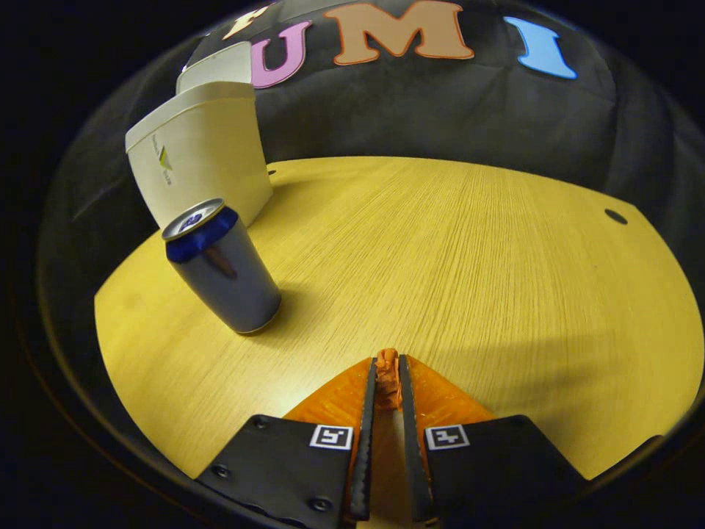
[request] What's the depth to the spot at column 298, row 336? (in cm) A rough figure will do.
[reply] 18 centimetres
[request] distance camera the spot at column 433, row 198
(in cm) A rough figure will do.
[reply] 32 centimetres
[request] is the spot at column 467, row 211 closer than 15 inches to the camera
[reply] Yes
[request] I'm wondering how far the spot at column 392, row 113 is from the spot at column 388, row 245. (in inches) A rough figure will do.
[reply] 20 inches
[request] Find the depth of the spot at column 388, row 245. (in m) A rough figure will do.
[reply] 0.25 metres
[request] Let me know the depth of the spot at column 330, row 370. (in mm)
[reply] 148 millimetres
